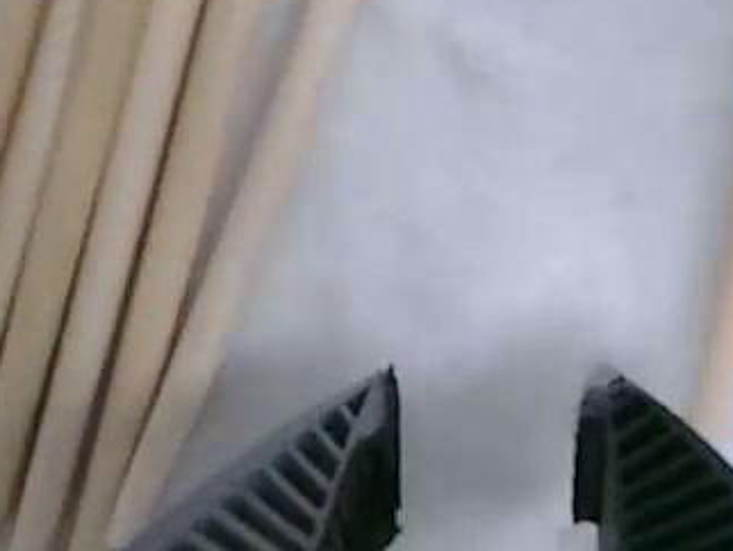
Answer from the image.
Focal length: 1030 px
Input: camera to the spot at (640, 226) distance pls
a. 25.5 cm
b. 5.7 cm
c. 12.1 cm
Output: c.
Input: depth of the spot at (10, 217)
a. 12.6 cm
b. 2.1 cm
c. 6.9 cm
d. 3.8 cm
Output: a.
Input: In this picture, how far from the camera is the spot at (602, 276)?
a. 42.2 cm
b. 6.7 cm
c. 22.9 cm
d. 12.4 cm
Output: d.
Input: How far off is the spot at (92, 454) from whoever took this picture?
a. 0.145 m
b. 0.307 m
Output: a.
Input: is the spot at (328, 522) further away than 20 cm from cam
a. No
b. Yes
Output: a.
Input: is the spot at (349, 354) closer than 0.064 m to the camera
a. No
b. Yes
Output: a.
